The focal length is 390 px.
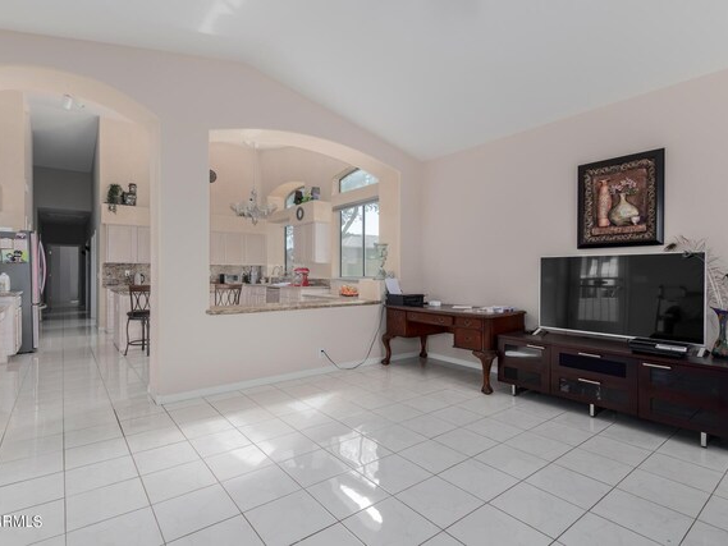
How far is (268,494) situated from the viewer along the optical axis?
204cm

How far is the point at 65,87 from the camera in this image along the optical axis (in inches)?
127

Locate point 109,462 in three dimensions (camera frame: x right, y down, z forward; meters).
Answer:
(-1.55, 1.15, 2.36)

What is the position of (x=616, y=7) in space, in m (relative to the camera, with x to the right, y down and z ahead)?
(1.61, -1.70, 2.50)

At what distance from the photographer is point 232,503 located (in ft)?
6.41

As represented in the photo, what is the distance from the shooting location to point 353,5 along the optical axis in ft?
9.27

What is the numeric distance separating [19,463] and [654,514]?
3.50 metres

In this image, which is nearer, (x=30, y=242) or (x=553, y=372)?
(x=553, y=372)

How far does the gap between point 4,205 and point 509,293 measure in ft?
24.3

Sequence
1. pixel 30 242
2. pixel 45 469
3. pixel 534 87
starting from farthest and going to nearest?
1. pixel 30 242
2. pixel 534 87
3. pixel 45 469

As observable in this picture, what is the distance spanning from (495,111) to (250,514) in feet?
12.6

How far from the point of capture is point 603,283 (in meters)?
3.27

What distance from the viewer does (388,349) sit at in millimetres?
4756

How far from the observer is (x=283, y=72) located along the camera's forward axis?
3832 millimetres

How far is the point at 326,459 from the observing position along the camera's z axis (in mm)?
2409

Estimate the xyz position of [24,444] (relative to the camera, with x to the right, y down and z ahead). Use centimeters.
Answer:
(-226, 114, 259)

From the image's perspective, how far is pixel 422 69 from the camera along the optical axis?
11.3 feet

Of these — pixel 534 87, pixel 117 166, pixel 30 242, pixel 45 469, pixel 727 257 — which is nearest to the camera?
pixel 45 469

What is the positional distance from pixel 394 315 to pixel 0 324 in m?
4.66

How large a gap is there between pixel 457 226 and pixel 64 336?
683 cm

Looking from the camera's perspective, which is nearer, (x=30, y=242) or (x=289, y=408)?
(x=289, y=408)

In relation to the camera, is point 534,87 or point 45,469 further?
point 534,87

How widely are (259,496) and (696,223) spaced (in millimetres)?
3555
